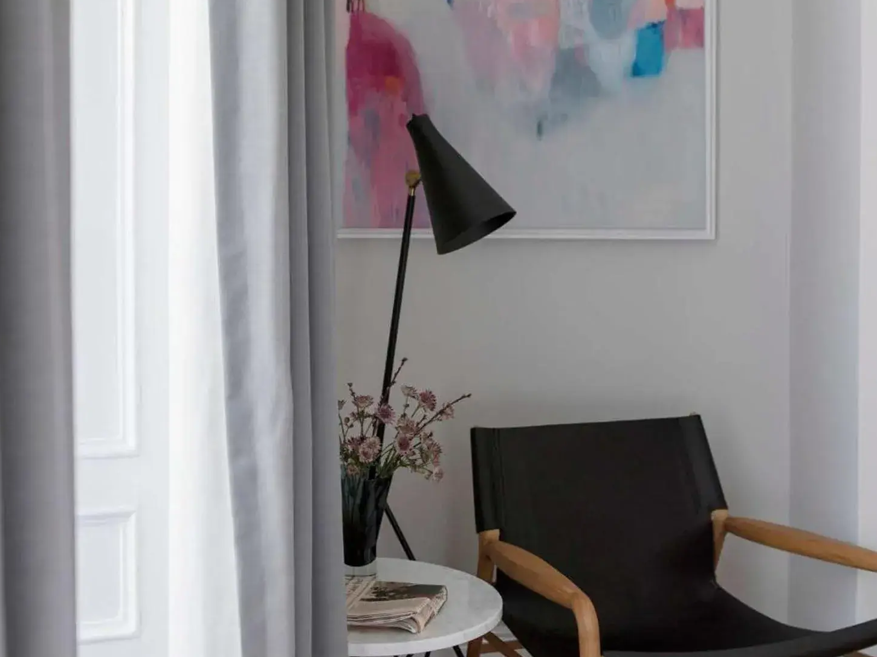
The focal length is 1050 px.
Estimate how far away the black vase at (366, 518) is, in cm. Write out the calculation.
Edges: (368, 475), (363, 575)
Real size: about 19.4 cm
Size in the image = sqrt((368 - 363)^2 + (575 - 475)^2) = 100 px
Distance = focal length * real size / size in the image = 1050 * 19.4 / 100 = 203.7 cm
